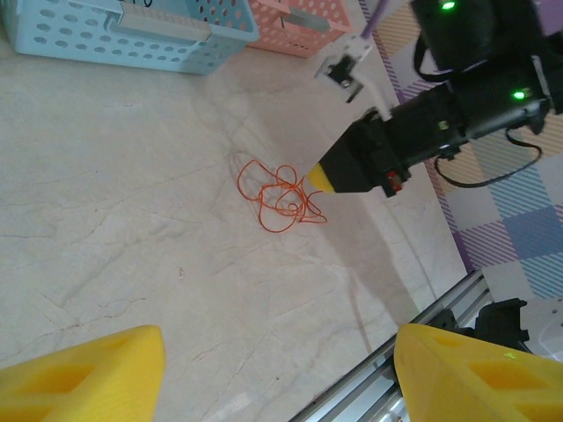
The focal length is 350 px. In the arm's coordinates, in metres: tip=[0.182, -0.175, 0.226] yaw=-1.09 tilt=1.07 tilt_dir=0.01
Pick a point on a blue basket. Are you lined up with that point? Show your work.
Blue basket: at (177, 35)
Where the gripper would land if lowered straight down: (83, 364)
Gap right in the picture ~ -0.001 m
Gap up in the picture ~ 0.254 m
Picture right, in the arm's axes = (cos(yaw), sin(yaw)) = (cos(-1.09), sin(-1.09)) = (0.462, -0.887)
Picture up, in the arm's axes = (-sin(yaw), cos(yaw)) = (0.887, 0.462)
Move = gap right * picture right + gap up * picture up = -0.001 * (0.462, -0.887) + 0.254 * (0.887, 0.462) = (0.225, 0.118) m
New position = tip + move = (0.182, -0.175) + (0.225, 0.118) = (0.407, -0.057) m
Distance to move = sqrt(0.225**2 + 0.118**2) = 0.254 m
Lined up (within 0.02 m)? 0.254 >= 0.02, so no
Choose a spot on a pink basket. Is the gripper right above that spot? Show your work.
Pink basket: at (294, 26)
Where the gripper would land if lowered straight down: (83, 364)
Gap right in the picture ~ 0.145 m
Gap up in the picture ~ 0.398 m
Picture right, in the arm's axes = (cos(yaw), sin(yaw)) = (cos(-1.09), sin(-1.09)) = (0.462, -0.887)
Picture up, in the arm's axes = (-sin(yaw), cos(yaw)) = (0.887, 0.462)
Move = gap right * picture right + gap up * picture up = 0.145 * (0.462, -0.887) + 0.398 * (0.887, 0.462) = (0.420, 0.055) m
New position = tip + move = (0.182, -0.175) + (0.420, 0.055) = (0.602, -0.120) m
Distance to move = sqrt(0.420**2 + 0.055**2) = 0.424 m
Lined up (within 0.02 m)? 0.424 >= 0.02, so no
